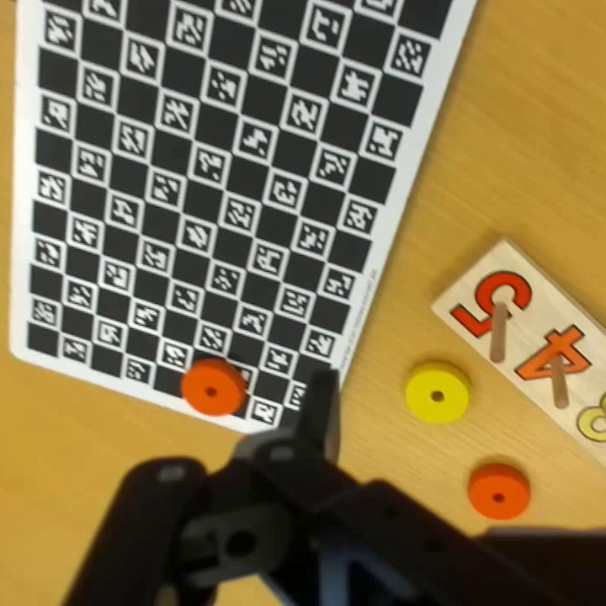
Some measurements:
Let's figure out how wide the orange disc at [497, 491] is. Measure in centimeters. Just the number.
3.7
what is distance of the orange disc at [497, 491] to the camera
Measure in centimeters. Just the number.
36.7
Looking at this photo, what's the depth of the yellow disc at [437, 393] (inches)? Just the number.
13.9
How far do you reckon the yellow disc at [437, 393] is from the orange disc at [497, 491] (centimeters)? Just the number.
7.3
